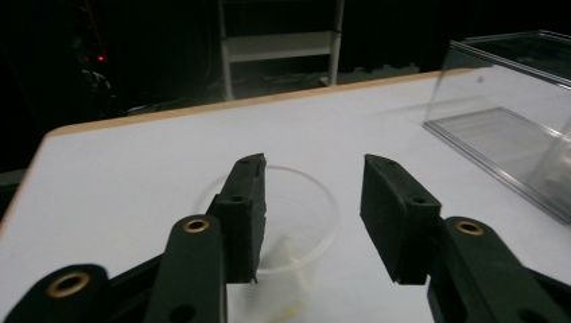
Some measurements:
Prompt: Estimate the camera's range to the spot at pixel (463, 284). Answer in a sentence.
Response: That's 6.1 cm.

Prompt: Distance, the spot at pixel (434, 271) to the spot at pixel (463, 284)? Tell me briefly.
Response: 1.8 cm or so.

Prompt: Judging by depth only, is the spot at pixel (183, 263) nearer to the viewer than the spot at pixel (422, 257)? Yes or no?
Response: yes

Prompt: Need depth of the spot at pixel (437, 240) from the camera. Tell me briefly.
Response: Somewhere near 7.8 cm.

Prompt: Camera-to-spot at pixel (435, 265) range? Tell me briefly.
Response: Roughly 7.7 cm.

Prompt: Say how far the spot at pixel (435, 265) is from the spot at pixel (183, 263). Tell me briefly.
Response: Around 6.4 cm, point to point.

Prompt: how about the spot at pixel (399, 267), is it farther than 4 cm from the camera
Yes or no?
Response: yes

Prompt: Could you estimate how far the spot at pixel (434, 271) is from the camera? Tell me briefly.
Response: Maybe 7.9 cm.

